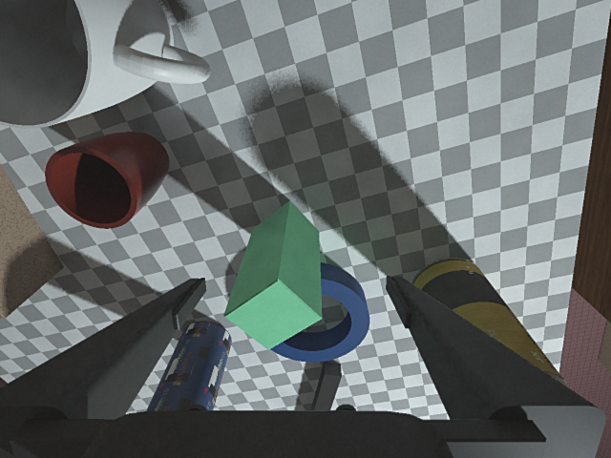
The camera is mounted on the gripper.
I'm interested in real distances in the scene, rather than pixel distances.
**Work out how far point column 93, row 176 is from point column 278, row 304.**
160 millimetres

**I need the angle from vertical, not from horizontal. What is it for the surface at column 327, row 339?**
0°

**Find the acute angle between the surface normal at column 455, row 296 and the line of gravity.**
90°

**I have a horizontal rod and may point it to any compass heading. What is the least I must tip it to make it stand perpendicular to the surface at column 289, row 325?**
90°

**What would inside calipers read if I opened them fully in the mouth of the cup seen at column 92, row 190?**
46 millimetres

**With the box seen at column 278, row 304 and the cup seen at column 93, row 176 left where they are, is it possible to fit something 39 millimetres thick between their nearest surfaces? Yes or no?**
yes

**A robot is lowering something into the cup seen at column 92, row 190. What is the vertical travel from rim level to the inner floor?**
63 millimetres

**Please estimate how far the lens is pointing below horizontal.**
60°

